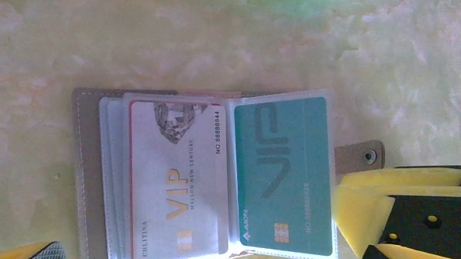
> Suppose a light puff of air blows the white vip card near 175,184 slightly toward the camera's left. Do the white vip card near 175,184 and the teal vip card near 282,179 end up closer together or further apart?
further apart
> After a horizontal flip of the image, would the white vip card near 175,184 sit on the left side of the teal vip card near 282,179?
no
